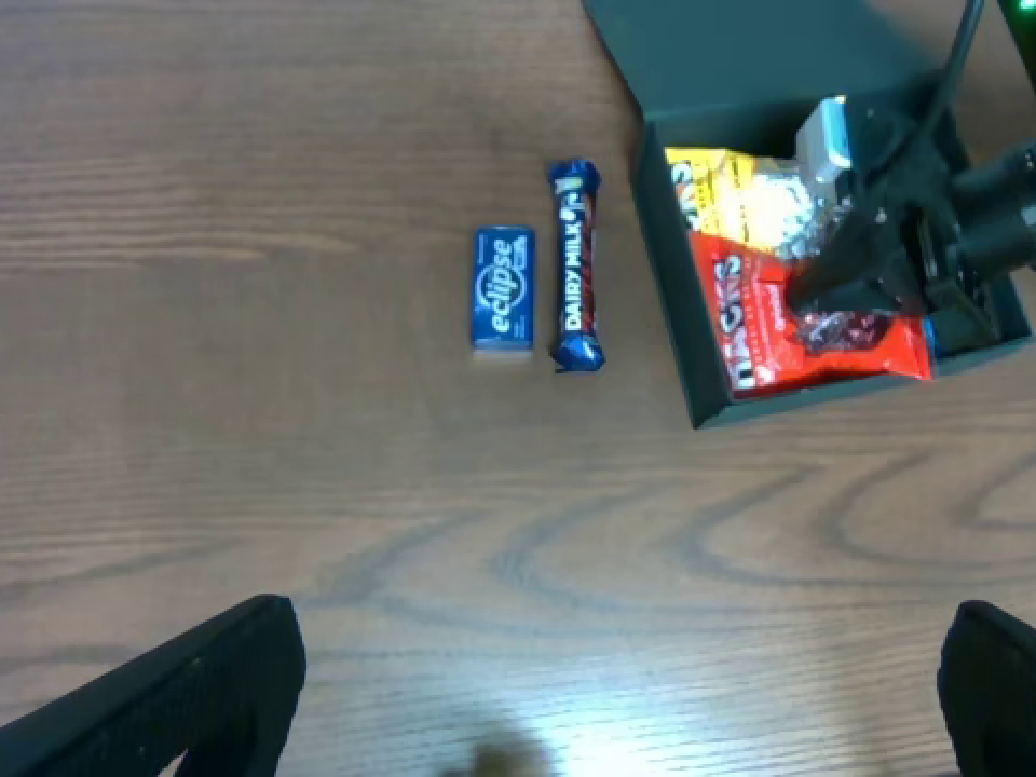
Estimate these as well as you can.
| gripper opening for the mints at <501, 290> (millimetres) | 38 |
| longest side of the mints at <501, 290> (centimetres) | 8.1 |
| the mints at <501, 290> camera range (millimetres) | 446 |
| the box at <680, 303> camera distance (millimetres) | 441 |
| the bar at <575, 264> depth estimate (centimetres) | 44.7 |
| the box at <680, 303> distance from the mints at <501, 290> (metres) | 0.114 |
